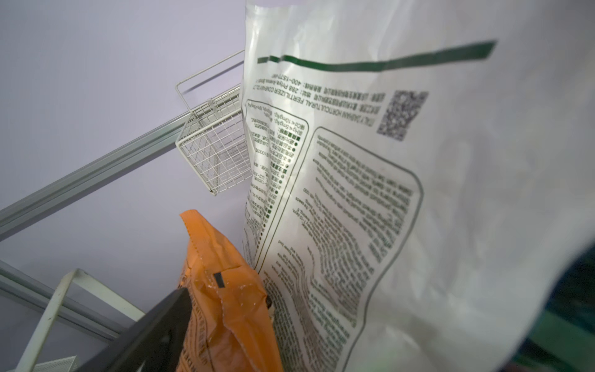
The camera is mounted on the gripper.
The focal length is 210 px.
Prompt: I'd like to know which is nearer the camera: the surface at <181, 52> or the surface at <307, 110>. Use a full sentence.
Response: Of the surface at <181, 52> and the surface at <307, 110>, nearest the camera position is the surface at <307, 110>.

Prompt: Estimate depth: the surface at <371, 155>. I need it in cm. Use a full sentence.
Response: The estimated depth of the surface at <371, 155> from the camera is 7.6 cm.

Prompt: How far off is the surface at <213, 114> from whoever took this picture? I need it in cm. Use a full sentence.
Response: The camera is separated from the surface at <213, 114> by 37.6 cm.

Prompt: Depth order question: does the surface at <208, 86> come after the surface at <182, 324> going away from the camera? (yes/no)
Response: Yes.

